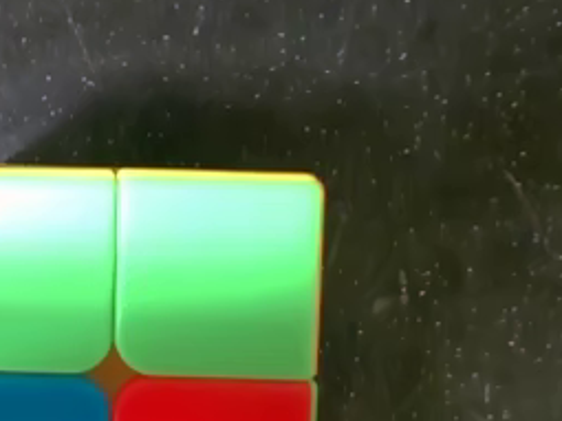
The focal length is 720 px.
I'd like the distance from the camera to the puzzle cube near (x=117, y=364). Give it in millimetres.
87
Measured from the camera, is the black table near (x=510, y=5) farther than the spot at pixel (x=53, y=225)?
yes
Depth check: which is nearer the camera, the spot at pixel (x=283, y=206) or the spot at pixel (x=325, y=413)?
spot at pixel (x=283, y=206)
